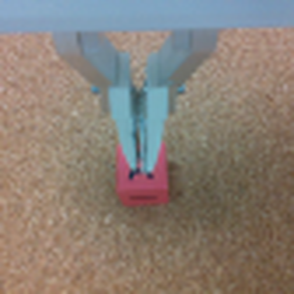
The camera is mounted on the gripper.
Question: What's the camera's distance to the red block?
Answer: 249 mm

